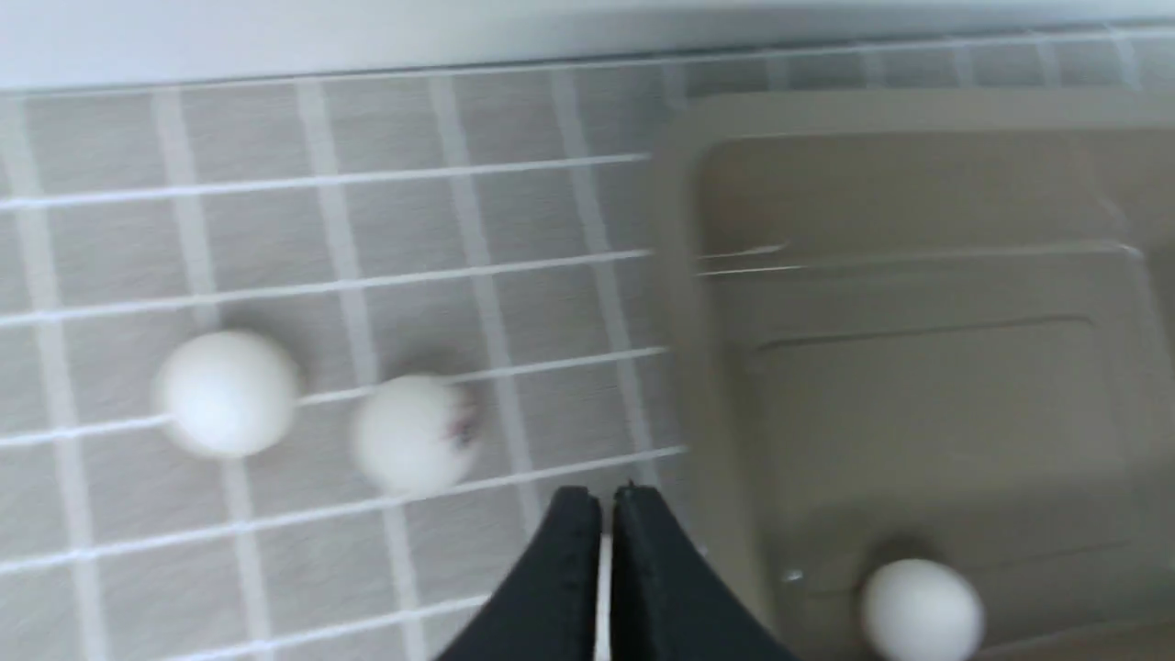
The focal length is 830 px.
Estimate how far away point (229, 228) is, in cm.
28.4
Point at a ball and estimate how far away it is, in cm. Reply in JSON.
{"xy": [226, 382], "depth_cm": 26.8}
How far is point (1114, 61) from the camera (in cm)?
41.5
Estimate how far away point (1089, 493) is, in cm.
35.7
